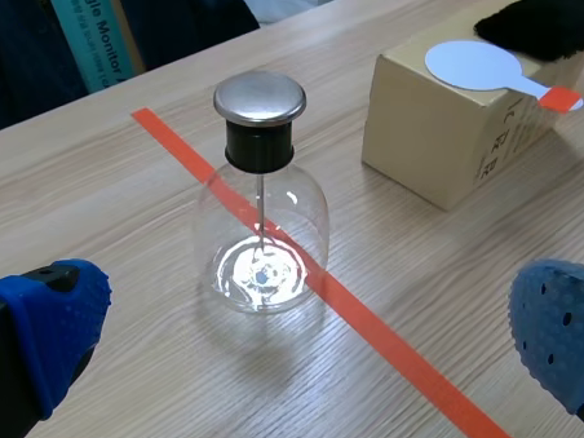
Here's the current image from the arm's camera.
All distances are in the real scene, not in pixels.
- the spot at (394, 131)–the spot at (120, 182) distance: 9.4 inches
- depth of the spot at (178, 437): 11.6 inches
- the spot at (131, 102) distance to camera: 21.0 inches
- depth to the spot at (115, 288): 14.5 inches
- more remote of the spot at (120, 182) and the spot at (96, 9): The spot at (96, 9)
